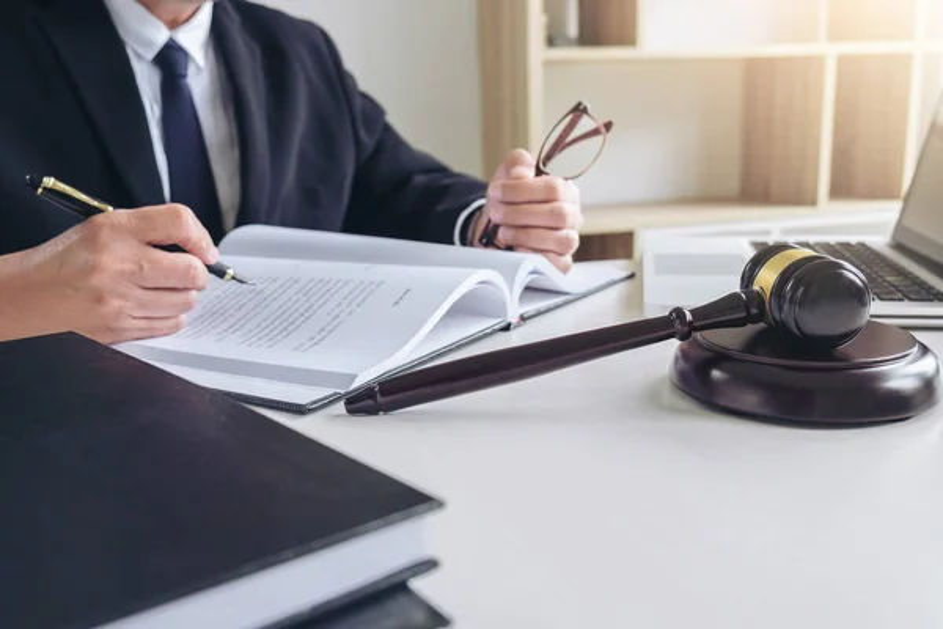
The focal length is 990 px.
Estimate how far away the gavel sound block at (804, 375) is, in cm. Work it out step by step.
Endpoints: (670, 380), (939, 370)
True size ~ 16.3 cm
Size in the image = sqrt((939 - 670)**2 + (380 - 370)**2) = 269 px
Distance = focal length * true size / size in the image = 990 * 16.3 / 269 = 60.0 cm
